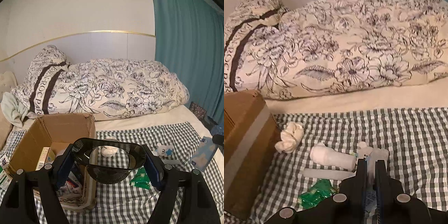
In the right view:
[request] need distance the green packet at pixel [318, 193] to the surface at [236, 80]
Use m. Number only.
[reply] 0.519
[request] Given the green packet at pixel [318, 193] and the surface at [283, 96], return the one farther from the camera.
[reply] surface at [283, 96]
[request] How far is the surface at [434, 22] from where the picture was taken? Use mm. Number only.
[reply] 485
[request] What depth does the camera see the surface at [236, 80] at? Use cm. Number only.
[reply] 57.2
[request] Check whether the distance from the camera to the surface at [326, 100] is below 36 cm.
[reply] No
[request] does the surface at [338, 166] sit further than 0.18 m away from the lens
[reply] Yes
